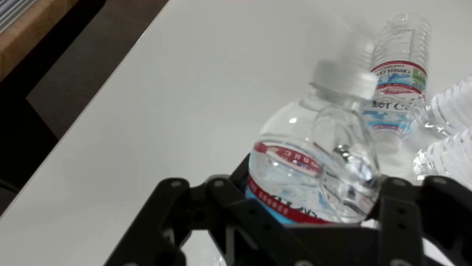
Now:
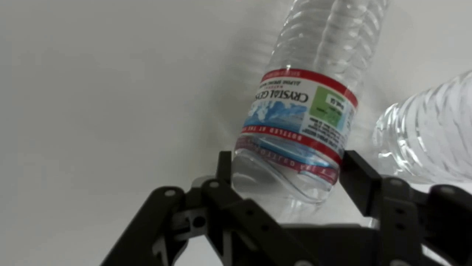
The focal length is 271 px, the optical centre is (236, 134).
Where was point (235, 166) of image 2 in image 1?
moved
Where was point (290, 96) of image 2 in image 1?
[400, 70]
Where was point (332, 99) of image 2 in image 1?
[420, 74]
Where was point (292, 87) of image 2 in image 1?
[400, 67]
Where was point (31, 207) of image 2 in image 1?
[247, 121]
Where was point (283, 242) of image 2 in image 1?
on the gripper
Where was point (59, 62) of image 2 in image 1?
[254, 50]
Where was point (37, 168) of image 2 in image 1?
[248, 102]
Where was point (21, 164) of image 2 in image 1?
[240, 98]
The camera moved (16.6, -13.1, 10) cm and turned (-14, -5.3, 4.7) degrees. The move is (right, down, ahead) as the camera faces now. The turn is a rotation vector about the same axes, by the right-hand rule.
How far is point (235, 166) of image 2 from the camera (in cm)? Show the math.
Same point in image 1: it moved, so can't triangulate
Estimated depth ≈ 15.1 cm
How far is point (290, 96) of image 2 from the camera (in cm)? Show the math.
Same point in image 1: (400, 70)
Lens distortion: small
Without the rotation = (400, 70) rotated by (14, 5.3, -4.7) degrees = (447, -31)
Disparity in x = 447 - 290 = 157 px
Pixels from centre = 447 - 236 = 211 px
Depth = (focal length · move right - pixels from centre · move ahead) / disparity = (271 · 16.6 - 211 · 10) / 157 = (4498.6 - 2110) / 157 = 2388.6 / 157 = 15.2 cm
